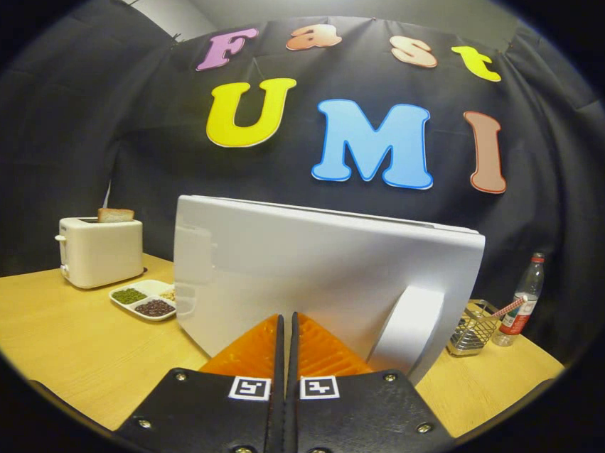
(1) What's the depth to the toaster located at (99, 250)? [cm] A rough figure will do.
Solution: About 35 cm
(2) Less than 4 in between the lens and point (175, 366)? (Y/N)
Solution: N
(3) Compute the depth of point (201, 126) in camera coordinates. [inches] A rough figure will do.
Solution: About 26 in
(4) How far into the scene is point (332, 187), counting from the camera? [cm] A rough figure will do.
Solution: About 61 cm
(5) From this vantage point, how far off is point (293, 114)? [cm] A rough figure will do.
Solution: About 63 cm
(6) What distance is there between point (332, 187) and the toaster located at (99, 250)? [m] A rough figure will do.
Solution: About 0.60 m
